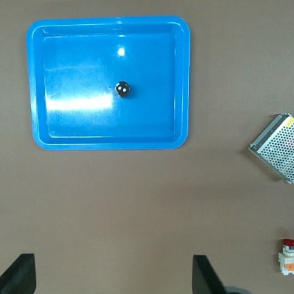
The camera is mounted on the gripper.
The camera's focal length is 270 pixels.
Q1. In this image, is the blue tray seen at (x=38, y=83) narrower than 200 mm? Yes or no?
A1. no

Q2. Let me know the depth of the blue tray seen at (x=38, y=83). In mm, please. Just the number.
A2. 568

